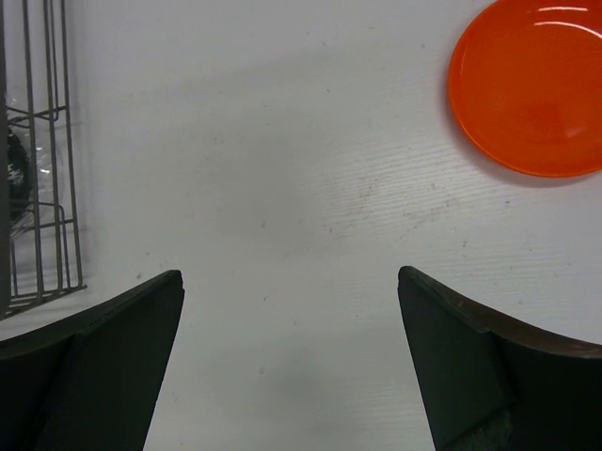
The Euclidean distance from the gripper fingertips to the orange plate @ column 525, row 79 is 10.2in.
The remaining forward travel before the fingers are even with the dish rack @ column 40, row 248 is 5.2in.
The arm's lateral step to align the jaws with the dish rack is 9.7in to the left.
